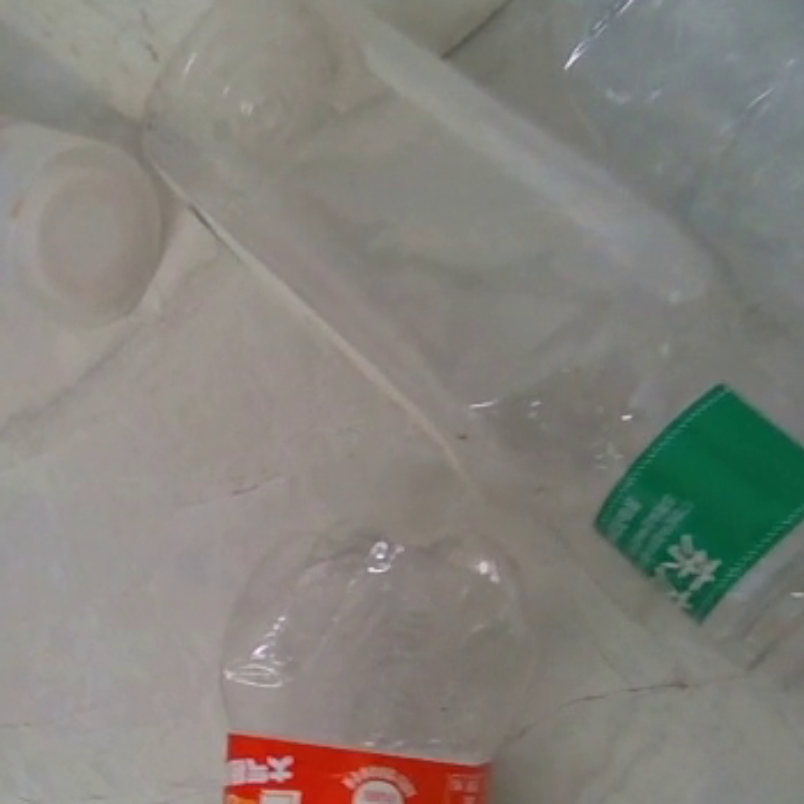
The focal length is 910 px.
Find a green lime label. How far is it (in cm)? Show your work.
Position in the image: (724, 485)
Endpoints: (642, 570), (782, 430)
Size in the image = √((782 - 642)² + (570 - 430)²) = 198 px
Real size ≈ 3.3 cm
Depth = focal length × real size / size in the image = 910 × 3.3 / 198 = 15.2 cm
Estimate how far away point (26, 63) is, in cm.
36.5
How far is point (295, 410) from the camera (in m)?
0.257
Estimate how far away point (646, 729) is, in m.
0.192
